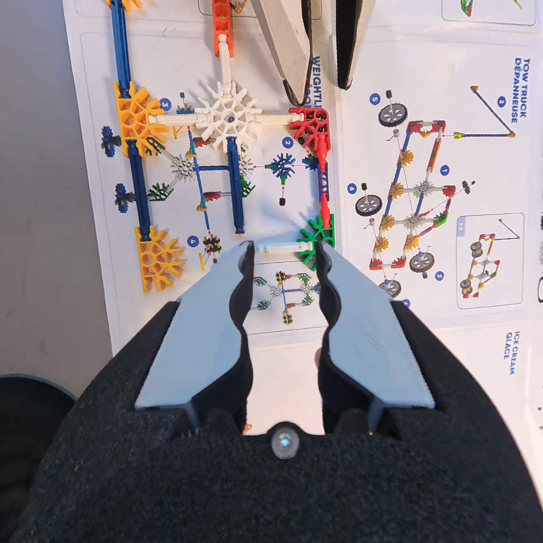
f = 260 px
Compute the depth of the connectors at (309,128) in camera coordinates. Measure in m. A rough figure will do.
0.16
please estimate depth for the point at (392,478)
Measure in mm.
45
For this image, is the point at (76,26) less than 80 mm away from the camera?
No.
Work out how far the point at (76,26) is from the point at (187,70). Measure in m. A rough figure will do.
0.06
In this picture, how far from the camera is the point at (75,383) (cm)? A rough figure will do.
17
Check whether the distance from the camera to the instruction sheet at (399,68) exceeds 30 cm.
No.
